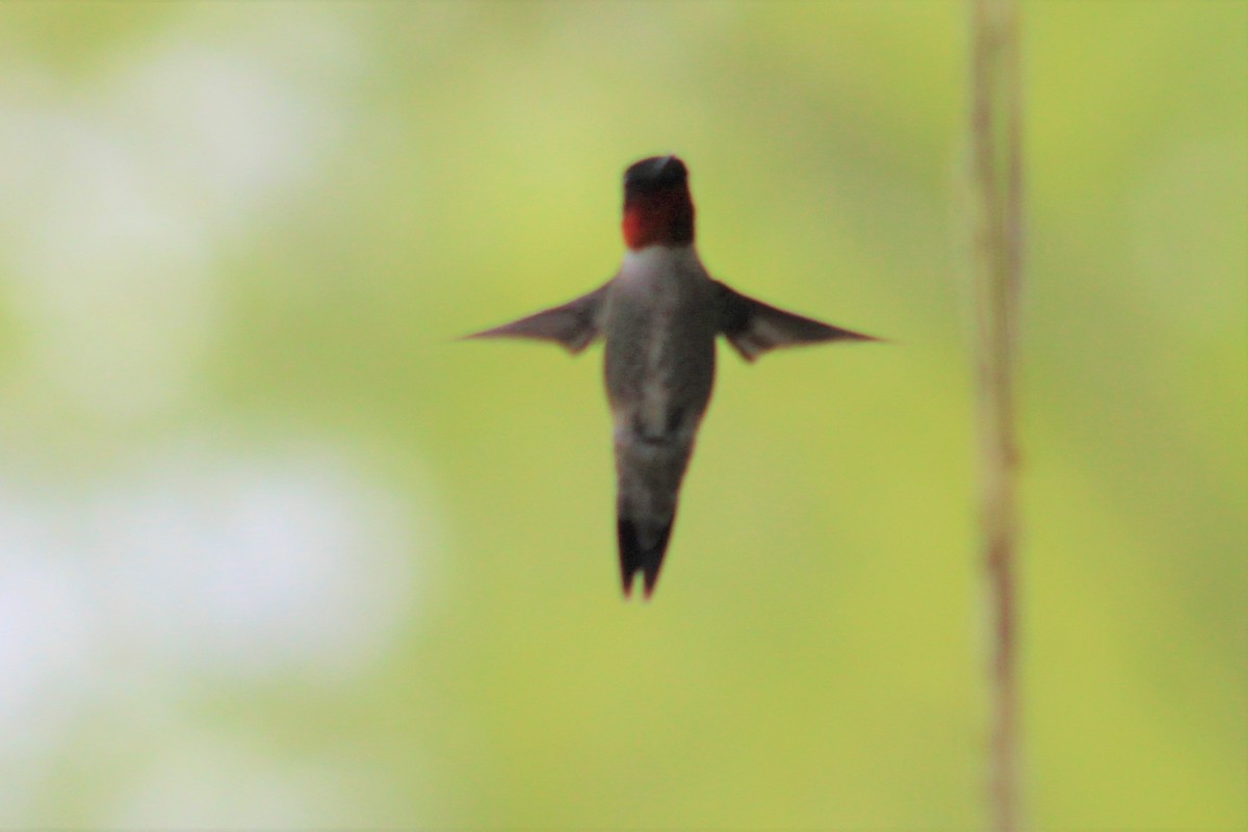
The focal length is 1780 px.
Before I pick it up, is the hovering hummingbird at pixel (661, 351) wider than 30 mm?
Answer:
yes
